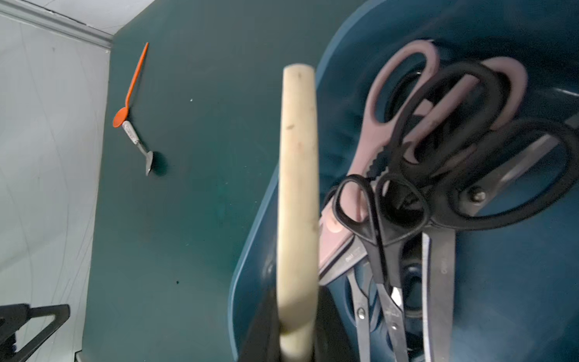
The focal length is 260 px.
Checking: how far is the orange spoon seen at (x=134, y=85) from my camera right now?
52.1 cm
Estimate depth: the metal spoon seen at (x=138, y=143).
47.3 cm
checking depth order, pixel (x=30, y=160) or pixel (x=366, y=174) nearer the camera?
pixel (x=366, y=174)
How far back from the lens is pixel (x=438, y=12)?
12.9 cm
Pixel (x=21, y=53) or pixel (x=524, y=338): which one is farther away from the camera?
pixel (x=21, y=53)
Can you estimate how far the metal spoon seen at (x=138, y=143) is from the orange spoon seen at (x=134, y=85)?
13.5 cm
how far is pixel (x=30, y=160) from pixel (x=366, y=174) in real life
71.8 cm
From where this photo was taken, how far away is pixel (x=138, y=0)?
50.4 cm
